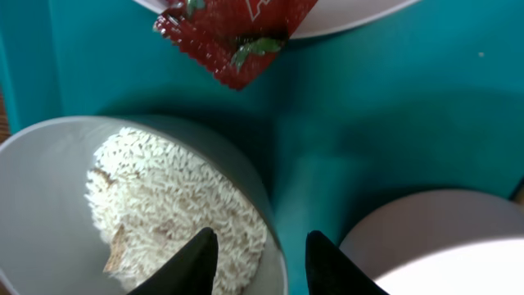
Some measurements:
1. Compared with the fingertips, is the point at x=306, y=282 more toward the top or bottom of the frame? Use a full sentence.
The point at x=306, y=282 is closer to the bottom edge than the fingertips.
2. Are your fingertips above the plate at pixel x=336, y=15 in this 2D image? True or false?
False.
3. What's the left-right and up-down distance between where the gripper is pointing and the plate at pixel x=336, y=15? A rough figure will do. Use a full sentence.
The gripper is lined up with the plate at pixel x=336, y=15 once it moves 3 cm right and 7 cm up.
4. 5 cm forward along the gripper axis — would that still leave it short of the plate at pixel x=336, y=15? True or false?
false
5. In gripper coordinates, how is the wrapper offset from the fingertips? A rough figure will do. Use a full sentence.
Seen from the gripper's frame, the fingertips reach the wrapper by moving 1 cm left, 7 cm up and 1 cm forward.
